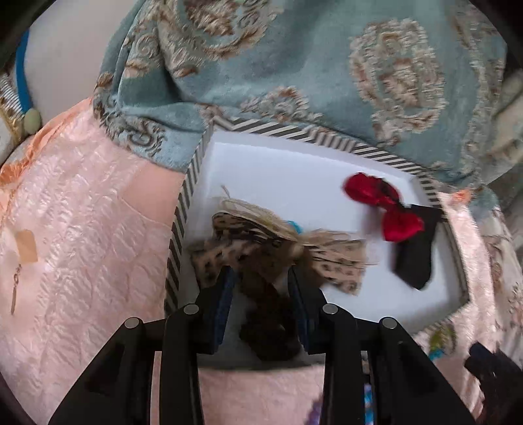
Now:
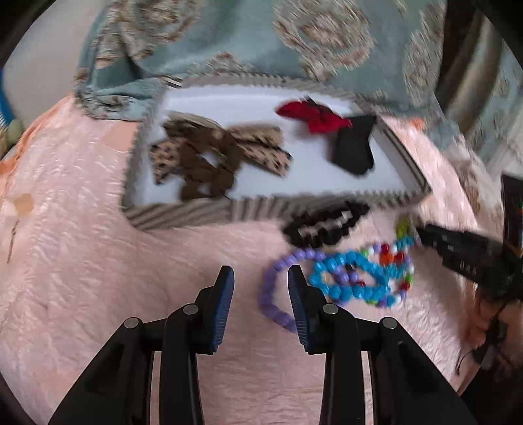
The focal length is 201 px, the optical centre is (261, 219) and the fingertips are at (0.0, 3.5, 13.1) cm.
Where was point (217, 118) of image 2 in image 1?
[277, 197]
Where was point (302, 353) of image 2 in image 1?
out of view
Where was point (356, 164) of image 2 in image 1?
[417, 279]
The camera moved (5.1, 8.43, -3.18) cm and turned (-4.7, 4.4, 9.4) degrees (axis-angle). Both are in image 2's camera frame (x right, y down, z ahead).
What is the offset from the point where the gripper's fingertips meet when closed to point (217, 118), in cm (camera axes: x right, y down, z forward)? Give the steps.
Same point in image 1: (277, 197)
Lens distortion: too large to triangulate
Depth ≈ 22.8 cm
Right of the camera ≈ -5.6 cm
Down from the camera ≈ -12.9 cm
Offset = (right, down, depth) - fingertips = (-5.6, -12.9, 22.8) - (0.0, 3.5, 13.1) = (-5.6, -16.4, 9.7) cm
Would closing now pinch that exact spot? no
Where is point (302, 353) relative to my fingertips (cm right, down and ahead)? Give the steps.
Same point in image 1: out of view, so can't triangulate
Depth ≈ 11.2 cm
Right of the camera ≈ 2.7 cm
Down from the camera ≈ 9.0 cm
Offset = (right, down, depth) - fingertips = (2.7, 9.0, 11.2) - (0.0, 3.5, 13.1) = (2.7, 5.5, -1.9) cm
Would closing now pinch that exact spot? no
